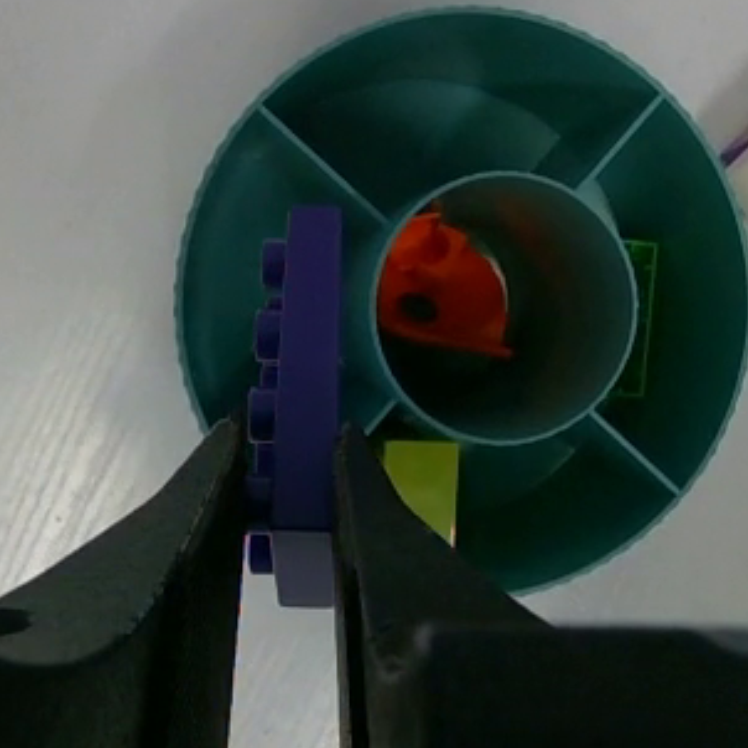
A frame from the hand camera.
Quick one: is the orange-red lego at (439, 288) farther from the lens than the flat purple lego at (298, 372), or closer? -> Farther.
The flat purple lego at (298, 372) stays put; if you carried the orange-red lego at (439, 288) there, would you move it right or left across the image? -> Left.
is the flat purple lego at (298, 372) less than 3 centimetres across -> Yes.
